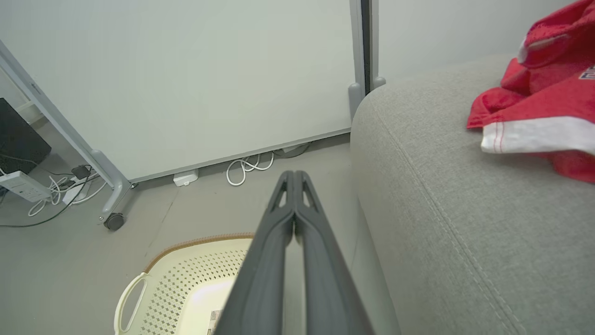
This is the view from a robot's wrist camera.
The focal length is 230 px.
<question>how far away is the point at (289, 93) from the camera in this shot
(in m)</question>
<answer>0.73 m, roughly.</answer>
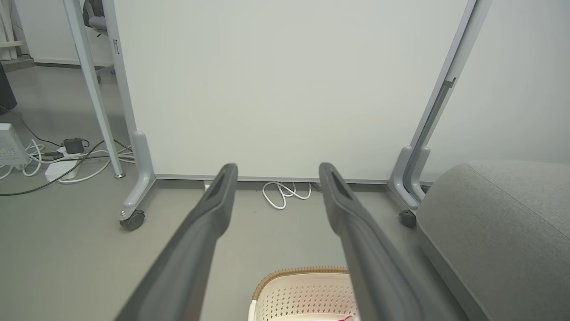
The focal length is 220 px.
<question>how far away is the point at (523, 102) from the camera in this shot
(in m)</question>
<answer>0.77 m, roughly.</answer>
